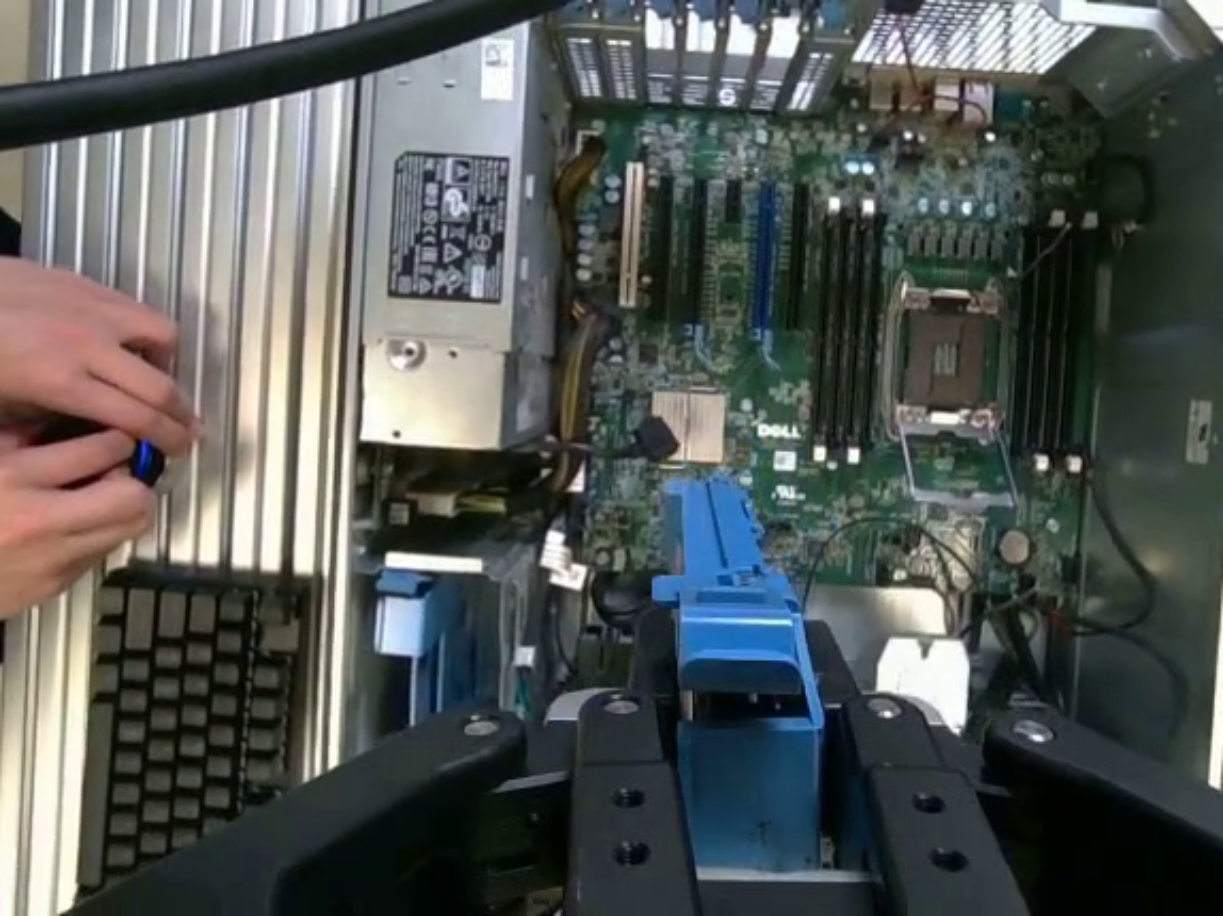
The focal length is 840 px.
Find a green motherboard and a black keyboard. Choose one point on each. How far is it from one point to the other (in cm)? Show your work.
Green motherboard: pixel (751, 246), depth ≈ 51.8 cm
Black keyboard: pixel (192, 676), depth ≈ 50.8 cm
Difference in the image plane ≈ 43.2 cm
Depth difference = 51.8 - 50.8 = 1.0 cm
Total distance = √(difference in the image plane² + depth difference²) = √(43.2² + 1.0²) = 43.2 cm
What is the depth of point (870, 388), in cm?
51.7
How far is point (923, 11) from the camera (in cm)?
38.8
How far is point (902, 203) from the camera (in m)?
0.517
